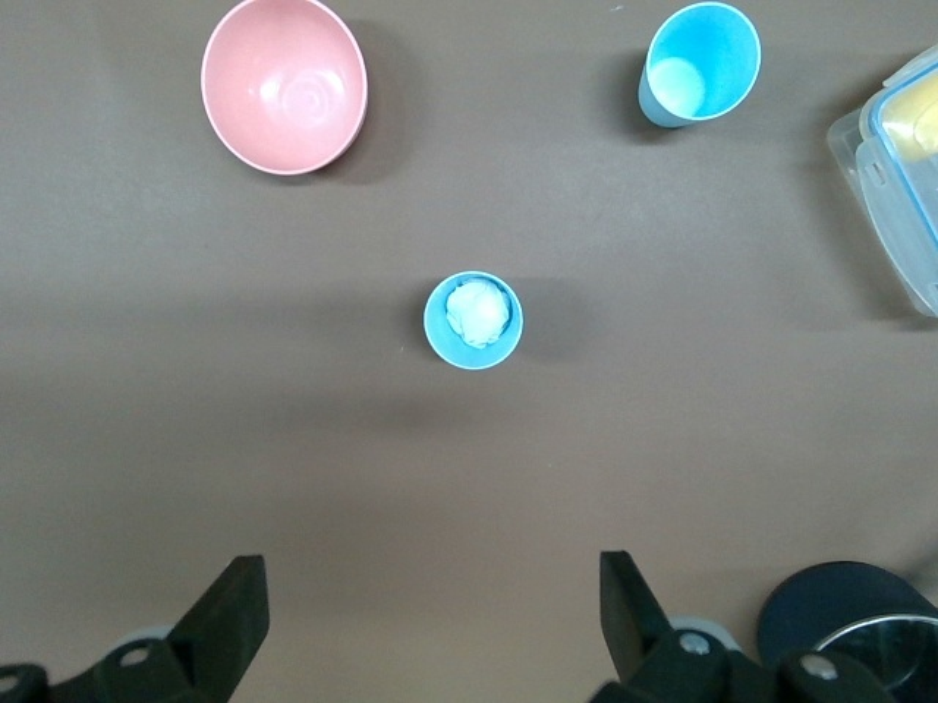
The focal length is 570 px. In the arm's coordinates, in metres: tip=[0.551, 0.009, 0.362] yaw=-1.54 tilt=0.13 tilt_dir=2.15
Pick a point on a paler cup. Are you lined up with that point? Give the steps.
Paler cup: at (475, 320)
Going straight down, the gripper lands at: (497, 356)
Offset right in the image ≈ -0.020 m
Offset up in the image ≈ 0.028 m
Image right, in the arm's axes = (cos(yaw), sin(yaw)) = (cos(-1.54), sin(-1.54)) = (0.031, -1.000)
Image up, in the arm's axes = (-sin(yaw), cos(yaw)) = (1.000, 0.031)
Move = offset right × image right + offset up × image up = -0.020 × (0.031, -1.000) + 0.028 × (1.000, 0.031) = (0.027, 0.021) m
Target = tip + move = (0.551, 0.009) + (0.027, 0.021) = (0.578, 0.030) m
Distance to move = √(0.027² + 0.021²) = 0.034 m
Lined up (within 0.02 m)? 0.034 ≥ 0.02, so no
